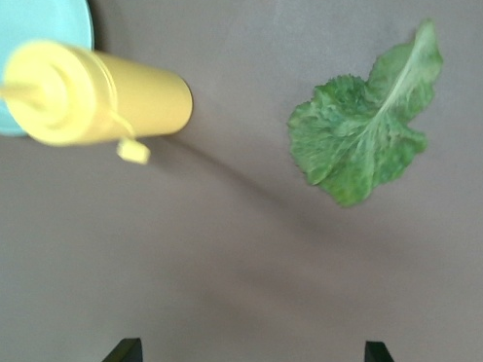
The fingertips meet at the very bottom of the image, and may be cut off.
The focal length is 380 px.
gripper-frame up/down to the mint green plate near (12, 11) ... Up: 23.8 centimetres.
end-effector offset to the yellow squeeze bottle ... Left: 11.5 centimetres; up: 12.2 centimetres; forward: 7.5 centimetres.
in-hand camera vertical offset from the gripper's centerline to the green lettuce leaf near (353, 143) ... Up: 10.2 centimetres.
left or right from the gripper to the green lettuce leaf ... Right.
